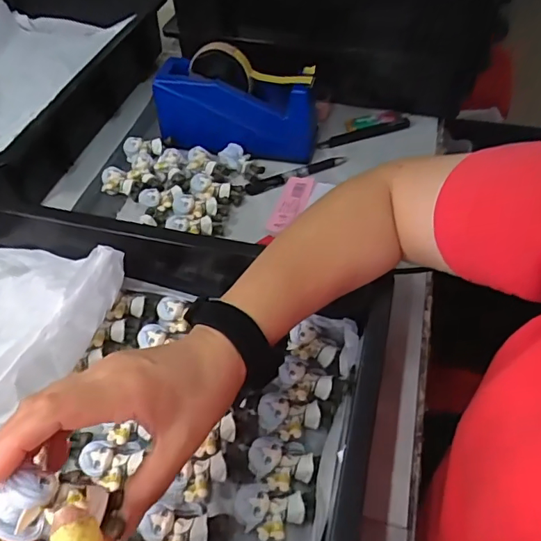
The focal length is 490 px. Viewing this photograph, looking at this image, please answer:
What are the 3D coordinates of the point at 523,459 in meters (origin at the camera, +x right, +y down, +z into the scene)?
(0.136, 0.102, 0.263)

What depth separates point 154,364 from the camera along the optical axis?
267 mm

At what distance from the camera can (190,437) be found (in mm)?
270

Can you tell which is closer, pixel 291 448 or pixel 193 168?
pixel 291 448

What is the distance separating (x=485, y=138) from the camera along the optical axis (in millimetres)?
616

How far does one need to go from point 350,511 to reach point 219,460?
0.397ft

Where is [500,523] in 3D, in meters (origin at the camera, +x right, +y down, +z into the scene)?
(0.126, 0.139, 0.268)

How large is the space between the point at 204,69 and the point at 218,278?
24.4 cm

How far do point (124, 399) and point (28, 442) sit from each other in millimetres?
45

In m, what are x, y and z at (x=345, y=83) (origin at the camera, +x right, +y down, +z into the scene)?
(0.090, -0.223, 0.587)

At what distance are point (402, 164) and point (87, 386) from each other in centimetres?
26.5

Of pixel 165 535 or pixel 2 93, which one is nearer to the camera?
pixel 165 535

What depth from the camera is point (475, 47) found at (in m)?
0.56

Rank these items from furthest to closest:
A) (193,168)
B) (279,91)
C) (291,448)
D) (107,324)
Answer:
(193,168)
(279,91)
(107,324)
(291,448)

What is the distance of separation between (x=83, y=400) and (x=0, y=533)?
0.210ft

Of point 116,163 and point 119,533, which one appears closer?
point 119,533

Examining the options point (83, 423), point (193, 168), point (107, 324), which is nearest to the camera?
point (83, 423)

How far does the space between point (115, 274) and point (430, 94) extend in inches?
17.44

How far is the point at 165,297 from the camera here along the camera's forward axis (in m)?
0.47

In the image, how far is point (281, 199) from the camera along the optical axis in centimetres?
56.1

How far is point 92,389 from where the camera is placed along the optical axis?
0.24 metres

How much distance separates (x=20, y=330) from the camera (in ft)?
1.35

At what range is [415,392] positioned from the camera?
0.43 meters
